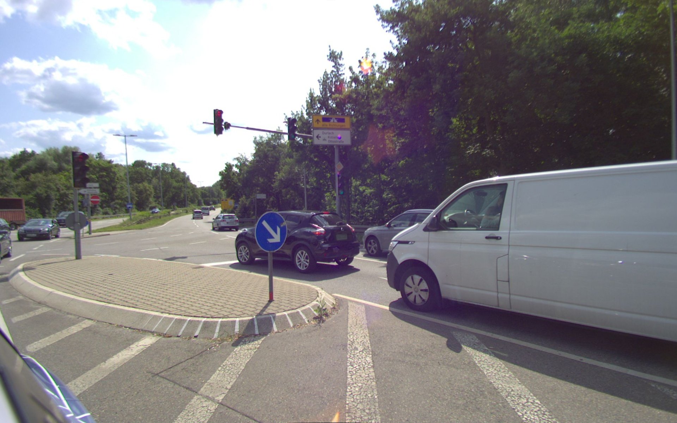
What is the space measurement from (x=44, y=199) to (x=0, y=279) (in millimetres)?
61147

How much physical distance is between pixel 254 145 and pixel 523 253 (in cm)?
4100

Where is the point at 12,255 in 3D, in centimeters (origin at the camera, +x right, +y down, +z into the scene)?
(-1376, 187, 1509)

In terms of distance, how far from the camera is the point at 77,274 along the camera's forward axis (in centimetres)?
863

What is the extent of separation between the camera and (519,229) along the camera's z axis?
4.14 meters

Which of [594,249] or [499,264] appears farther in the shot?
[499,264]

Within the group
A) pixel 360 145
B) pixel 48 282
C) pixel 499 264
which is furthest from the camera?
pixel 360 145

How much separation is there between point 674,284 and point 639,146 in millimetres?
11977

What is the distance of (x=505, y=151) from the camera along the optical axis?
14562 millimetres

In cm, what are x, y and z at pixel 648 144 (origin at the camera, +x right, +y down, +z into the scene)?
(1093, -222, 1218)

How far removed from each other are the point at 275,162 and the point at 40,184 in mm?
48509

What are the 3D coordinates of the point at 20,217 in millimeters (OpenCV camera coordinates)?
(-34753, 738, 39151)

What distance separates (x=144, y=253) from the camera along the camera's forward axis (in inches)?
570

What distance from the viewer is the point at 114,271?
890 centimetres

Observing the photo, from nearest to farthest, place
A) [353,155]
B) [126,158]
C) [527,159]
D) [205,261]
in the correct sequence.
[205,261] < [527,159] < [353,155] < [126,158]

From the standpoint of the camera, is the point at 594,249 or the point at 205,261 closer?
the point at 594,249

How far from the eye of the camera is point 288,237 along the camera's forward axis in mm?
5381

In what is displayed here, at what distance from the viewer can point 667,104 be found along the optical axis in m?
10.8

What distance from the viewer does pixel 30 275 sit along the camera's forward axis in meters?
8.70

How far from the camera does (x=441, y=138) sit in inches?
678

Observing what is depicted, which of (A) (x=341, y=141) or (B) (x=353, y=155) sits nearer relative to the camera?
(A) (x=341, y=141)

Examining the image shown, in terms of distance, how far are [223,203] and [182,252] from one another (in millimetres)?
64890

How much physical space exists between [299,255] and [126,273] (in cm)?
436
